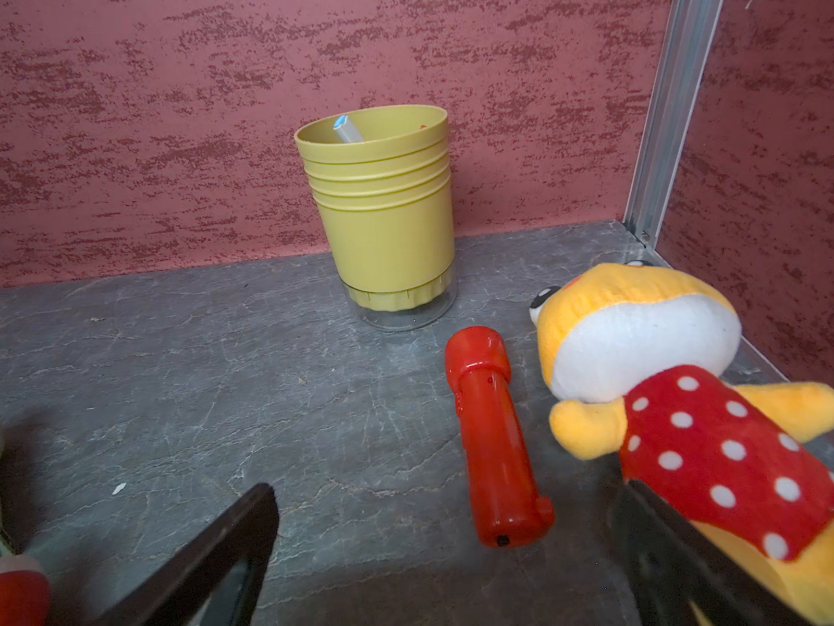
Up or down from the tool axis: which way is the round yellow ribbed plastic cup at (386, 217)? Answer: up
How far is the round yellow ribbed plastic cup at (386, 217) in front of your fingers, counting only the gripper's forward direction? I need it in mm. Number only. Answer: 189
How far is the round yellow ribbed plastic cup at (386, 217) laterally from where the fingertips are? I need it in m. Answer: 0.042 left
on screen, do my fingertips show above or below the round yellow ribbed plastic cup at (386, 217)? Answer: below
